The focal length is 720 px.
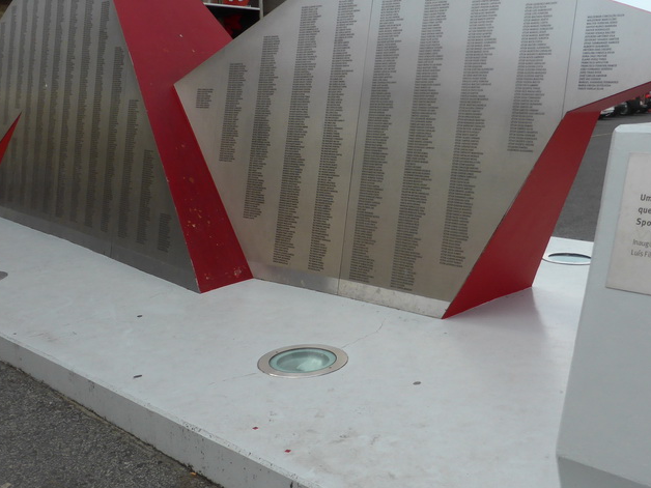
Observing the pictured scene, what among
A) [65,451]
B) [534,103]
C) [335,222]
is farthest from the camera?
[335,222]

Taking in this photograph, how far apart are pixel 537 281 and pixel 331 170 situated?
6.14ft

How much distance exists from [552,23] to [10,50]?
678 cm

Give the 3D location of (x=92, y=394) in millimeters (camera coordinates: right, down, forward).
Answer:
(-1233, 803, 3974)

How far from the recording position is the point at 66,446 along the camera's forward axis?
365 cm

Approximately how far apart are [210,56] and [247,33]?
687 millimetres

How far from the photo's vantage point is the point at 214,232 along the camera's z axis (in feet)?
19.5

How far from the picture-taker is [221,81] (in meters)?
6.04

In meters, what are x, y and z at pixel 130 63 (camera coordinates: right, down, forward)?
(-1.66, -1.54, 6.35)

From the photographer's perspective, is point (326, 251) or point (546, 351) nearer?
point (546, 351)

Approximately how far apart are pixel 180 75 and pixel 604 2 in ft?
12.7

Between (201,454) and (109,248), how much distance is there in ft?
12.4

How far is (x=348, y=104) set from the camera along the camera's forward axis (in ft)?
17.2

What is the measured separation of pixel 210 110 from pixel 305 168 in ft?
3.71

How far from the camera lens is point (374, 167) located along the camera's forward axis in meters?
5.10

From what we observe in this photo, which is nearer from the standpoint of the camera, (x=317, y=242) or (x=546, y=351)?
(x=546, y=351)

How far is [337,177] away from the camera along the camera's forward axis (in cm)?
532

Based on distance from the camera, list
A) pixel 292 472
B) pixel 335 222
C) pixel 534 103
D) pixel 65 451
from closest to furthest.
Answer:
pixel 292 472 → pixel 65 451 → pixel 534 103 → pixel 335 222

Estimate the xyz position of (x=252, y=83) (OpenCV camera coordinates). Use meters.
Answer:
(-0.57, -1.28, 5.83)

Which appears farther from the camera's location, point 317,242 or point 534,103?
point 317,242

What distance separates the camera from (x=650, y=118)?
26239 mm

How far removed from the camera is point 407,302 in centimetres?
493

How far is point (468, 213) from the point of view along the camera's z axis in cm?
460
